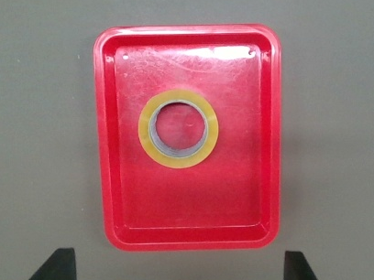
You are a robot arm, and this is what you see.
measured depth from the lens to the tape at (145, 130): 49.2cm
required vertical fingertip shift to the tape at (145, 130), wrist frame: up by 2.2cm
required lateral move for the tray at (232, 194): right
